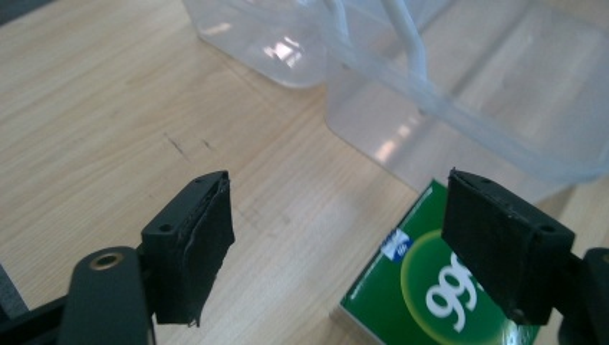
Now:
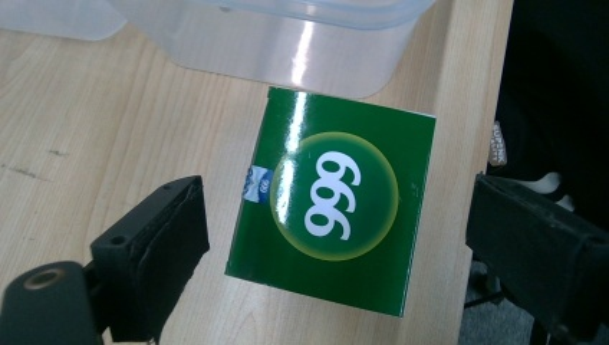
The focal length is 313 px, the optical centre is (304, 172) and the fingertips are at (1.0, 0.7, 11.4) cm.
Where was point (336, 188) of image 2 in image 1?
[463, 281]
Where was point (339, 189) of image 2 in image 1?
[465, 283]
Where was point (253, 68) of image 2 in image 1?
[390, 158]
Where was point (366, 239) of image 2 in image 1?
[476, 341]
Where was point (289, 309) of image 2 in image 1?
out of view
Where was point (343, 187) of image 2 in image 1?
[469, 284]
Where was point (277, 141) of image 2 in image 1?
[425, 220]
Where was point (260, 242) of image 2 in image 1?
[380, 292]
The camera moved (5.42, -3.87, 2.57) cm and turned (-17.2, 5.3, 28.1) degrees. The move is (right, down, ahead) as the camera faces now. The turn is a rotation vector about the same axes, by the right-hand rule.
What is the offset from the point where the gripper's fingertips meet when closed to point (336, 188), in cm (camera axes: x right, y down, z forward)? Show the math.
Match in image 1: (463, 281)
Lens distortion: small
Without the rotation = (463, 281) rotated by (17.2, -5.3, -28.1) degrees = (434, 110)
Disparity in x = 434 - 336 = 98 px
Pixels from centre = 434 - 304 = 130 px
Depth = (focal length · move right - pixels from centre · move ahead) / disparity = (313 · 5.42 - 130 · 2.57) / 98 = (1696.46 - 334.1) / 98 = 1362.36 / 98 = 13.9 cm
Right of the camera = (x - centre x) · depth / focal length = (336 - 304) · 13.9 / 313 = 1.4 cm
Down from the camera = (y - centre y) · depth / focal length = (188 - 172) · 13.9 / 313 = 0.7 cm
Offset = (right, down, depth) - fingertips = (1.4, 0.7, 13.9) - (1.0, 0.7, 11.4) = (0.4, 0.0, 2.5) cm
Would closing now pinch that exact spot? no
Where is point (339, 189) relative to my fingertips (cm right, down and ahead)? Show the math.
Match in image 1: (465, 283)
Lens distortion: small
Without the rotation = (465, 283) rotated by (17.2, -5.3, -28.1) degrees = (437, 111)
Disparity in x = 437 - 339 = 98 px
Pixels from centre = 437 - 304 = 133 px
Depth = (focal length · move right - pixels from centre · move ahead) / disparity = (313 · 5.42 - 133 · 2.57) / 98 = (1696.46 - 341.81) / 98 = 1354.65 / 98 = 13.8 cm
Right of the camera = (x - centre x) · depth / focal length = (339 - 304) · 13.8 / 313 = 1.5 cm
Down from the camera = (y - centre y) · depth / focal length = (189 - 172) · 13.8 / 313 = 0.7 cm
Offset = (right, down, depth) - fingertips = (1.5, 0.7, 13.8) - (1.0, 0.7, 11.4) = (0.5, 0.0, 2.4) cm
Would closing now pinch that exact spot? no
